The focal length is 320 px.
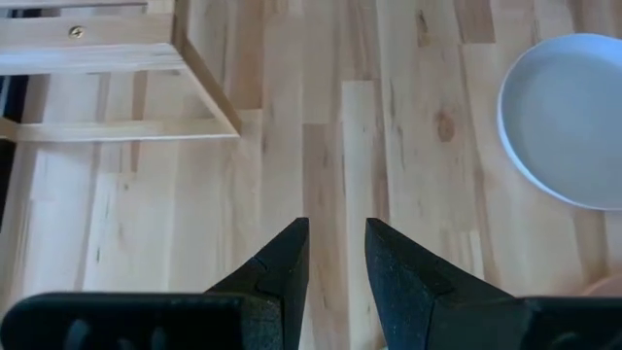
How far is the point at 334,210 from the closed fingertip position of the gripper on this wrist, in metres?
0.214

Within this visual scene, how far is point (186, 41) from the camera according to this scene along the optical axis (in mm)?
196

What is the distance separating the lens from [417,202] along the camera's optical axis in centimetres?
32.1

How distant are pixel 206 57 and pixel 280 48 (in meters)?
0.086

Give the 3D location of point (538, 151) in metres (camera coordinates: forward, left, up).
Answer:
(0.325, -0.235, 0.028)

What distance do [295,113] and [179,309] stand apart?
322 mm

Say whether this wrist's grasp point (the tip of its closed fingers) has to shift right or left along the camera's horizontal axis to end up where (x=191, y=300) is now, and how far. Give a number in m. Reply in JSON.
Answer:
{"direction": "left", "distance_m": 0.024}

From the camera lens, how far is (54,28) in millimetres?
181

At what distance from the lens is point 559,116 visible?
0.333 m

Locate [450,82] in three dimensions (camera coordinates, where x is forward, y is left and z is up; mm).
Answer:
(347, -152, 106)

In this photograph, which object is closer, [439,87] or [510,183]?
[510,183]

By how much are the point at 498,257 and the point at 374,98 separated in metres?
0.205

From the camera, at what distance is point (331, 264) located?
31.2 centimetres

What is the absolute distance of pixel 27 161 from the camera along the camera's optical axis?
34.2 centimetres

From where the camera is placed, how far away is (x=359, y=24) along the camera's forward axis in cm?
36.5

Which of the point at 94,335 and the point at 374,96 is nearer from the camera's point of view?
the point at 94,335

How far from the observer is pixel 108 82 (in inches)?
14.18

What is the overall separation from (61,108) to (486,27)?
495mm

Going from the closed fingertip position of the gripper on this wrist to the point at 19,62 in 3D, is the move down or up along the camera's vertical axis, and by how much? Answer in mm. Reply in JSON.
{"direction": "up", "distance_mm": 89}

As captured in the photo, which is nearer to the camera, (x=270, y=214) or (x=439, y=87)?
(x=270, y=214)

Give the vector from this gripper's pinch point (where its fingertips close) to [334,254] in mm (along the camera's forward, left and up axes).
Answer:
(204, -12, -57)

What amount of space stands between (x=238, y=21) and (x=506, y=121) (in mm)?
320

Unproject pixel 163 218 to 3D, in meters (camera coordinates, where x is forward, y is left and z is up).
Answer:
(0.327, 0.156, -0.042)

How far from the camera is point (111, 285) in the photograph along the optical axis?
12.37 inches

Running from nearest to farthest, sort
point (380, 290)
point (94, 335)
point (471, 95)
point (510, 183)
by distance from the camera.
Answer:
point (94, 335) < point (380, 290) < point (510, 183) < point (471, 95)

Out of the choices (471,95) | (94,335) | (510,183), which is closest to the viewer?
(94,335)

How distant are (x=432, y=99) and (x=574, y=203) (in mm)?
169
